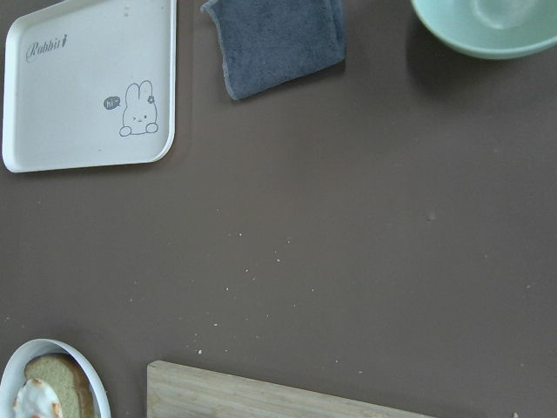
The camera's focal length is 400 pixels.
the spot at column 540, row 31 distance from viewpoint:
27.6cm
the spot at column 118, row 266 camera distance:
47.9cm
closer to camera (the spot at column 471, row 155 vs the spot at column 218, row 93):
the spot at column 471, row 155
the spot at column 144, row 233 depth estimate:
46.4cm
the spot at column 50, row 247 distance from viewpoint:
53.6cm
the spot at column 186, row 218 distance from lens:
43.8cm
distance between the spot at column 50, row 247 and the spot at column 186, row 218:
23.1cm
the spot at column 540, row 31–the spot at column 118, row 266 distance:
46.5cm
